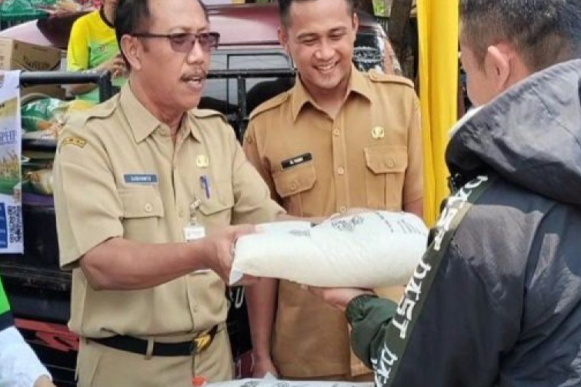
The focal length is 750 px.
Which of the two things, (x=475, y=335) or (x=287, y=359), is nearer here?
(x=475, y=335)

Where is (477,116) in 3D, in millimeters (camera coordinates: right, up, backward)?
(286, 118, -1167)

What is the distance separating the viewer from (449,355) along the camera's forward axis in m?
1.21

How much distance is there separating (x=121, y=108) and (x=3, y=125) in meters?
0.95

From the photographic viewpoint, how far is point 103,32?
4388mm

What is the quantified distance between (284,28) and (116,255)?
40.6 inches

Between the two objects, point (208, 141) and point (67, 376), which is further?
point (67, 376)

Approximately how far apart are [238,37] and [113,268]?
8.26 ft

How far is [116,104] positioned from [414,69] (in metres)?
6.27

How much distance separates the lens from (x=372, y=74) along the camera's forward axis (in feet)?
8.62

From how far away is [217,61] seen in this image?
3.85m

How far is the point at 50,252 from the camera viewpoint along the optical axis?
282cm

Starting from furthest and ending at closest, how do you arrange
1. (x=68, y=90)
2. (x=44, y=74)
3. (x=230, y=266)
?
(x=68, y=90), (x=44, y=74), (x=230, y=266)

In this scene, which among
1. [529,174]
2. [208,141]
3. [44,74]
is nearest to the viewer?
[529,174]

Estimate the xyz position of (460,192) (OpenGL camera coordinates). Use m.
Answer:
(0.27, 0.00, -1.22)

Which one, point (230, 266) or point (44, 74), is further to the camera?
point (44, 74)

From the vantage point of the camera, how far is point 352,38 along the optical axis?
245cm

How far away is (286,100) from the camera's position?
100 inches

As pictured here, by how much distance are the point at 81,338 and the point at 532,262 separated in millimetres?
1315

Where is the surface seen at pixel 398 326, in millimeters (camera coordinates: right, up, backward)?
(179, -222, -1271)

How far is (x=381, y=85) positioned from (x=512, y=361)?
60.2 inches

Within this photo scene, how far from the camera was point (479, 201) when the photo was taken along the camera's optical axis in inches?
45.9

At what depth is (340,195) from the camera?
2426mm
